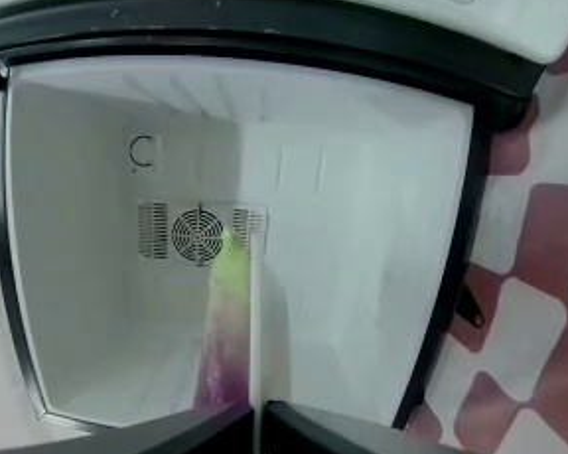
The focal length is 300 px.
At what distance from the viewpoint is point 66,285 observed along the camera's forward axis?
0.31m

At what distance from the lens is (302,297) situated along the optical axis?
501 mm

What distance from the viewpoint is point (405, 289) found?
33.4 cm

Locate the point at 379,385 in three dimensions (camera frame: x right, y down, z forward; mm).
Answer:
(129, 207, 351)

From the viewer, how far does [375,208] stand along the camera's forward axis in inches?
16.90

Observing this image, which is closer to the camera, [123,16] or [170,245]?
[123,16]

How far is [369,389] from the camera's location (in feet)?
1.21

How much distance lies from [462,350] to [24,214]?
0.49 meters

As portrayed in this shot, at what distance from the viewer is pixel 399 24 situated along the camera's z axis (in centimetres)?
17.3

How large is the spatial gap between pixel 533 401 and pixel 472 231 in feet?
0.56

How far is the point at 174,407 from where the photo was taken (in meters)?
0.32

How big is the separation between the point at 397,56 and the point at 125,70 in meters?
0.21

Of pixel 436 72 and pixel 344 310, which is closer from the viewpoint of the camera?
pixel 436 72

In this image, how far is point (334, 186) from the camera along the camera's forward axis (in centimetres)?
47.2

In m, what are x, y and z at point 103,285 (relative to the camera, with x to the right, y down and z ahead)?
(-0.268, 0.082, 0.391)

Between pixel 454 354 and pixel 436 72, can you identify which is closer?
pixel 436 72

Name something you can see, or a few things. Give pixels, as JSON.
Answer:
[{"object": "eggplant", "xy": [221, 338]}]

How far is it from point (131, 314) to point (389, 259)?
0.43 m
